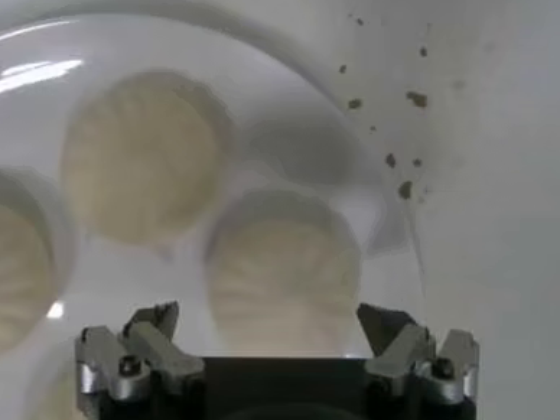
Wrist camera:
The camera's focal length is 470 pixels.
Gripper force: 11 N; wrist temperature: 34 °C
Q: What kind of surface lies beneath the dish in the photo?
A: It is a plain, whitish surface.
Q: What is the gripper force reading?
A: 11 N
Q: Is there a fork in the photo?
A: No, there isn't.
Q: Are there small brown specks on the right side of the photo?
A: Yes, there are.
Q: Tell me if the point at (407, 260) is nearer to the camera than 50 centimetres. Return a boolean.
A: true
